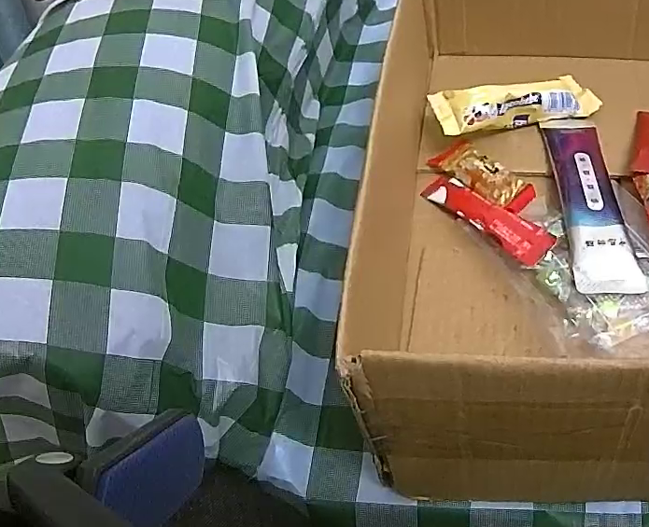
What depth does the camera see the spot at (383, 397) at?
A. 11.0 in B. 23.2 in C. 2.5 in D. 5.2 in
A.
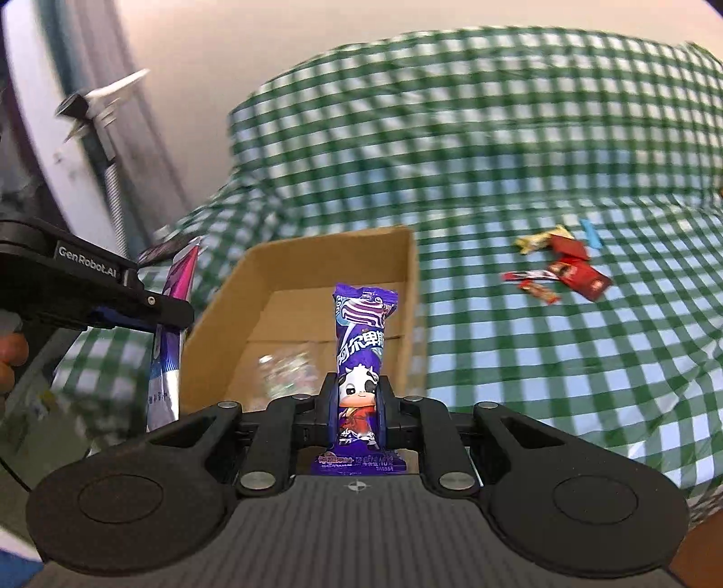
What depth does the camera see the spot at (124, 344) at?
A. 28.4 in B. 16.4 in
B.
